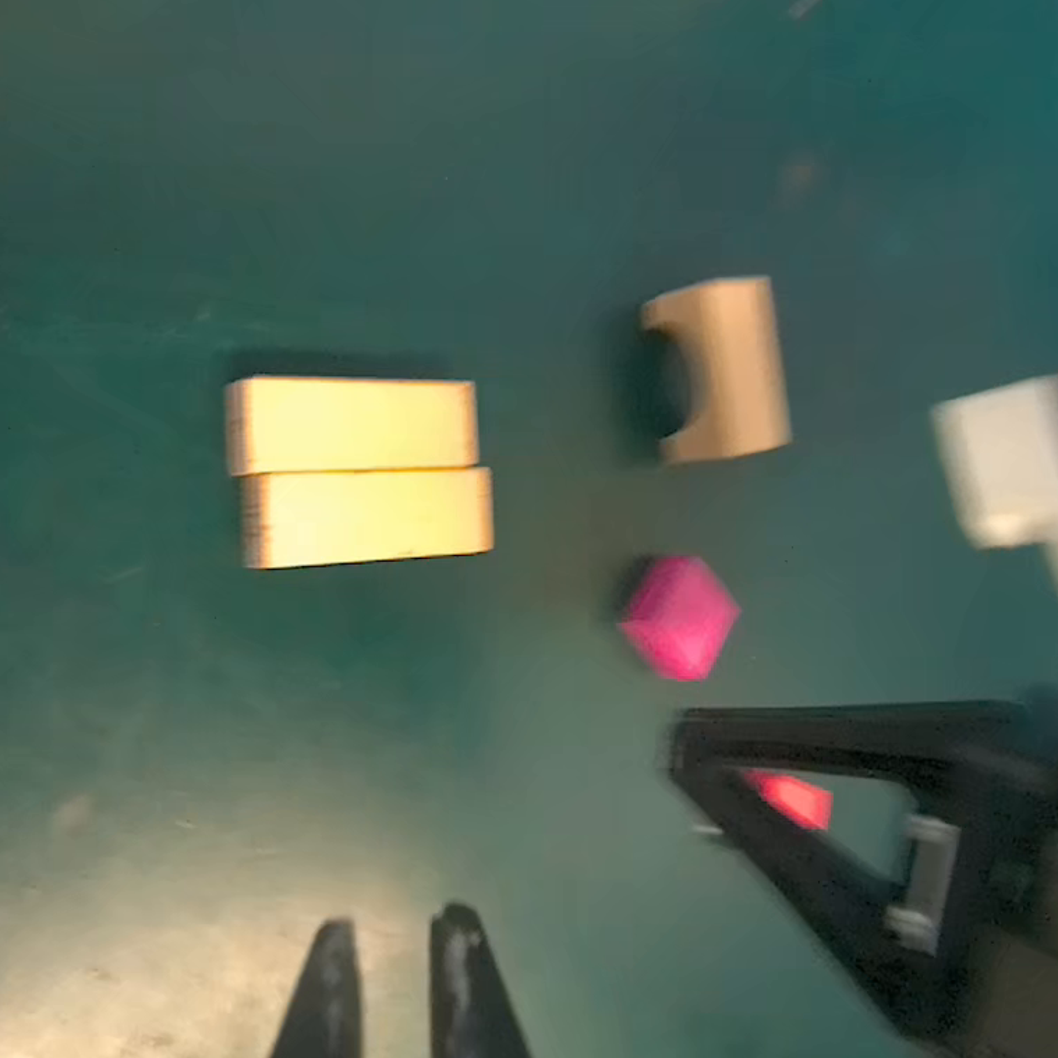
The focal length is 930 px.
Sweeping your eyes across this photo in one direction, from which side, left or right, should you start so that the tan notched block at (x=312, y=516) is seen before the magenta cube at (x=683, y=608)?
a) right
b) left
b

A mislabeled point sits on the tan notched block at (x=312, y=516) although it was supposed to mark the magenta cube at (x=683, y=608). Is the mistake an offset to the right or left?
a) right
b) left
b

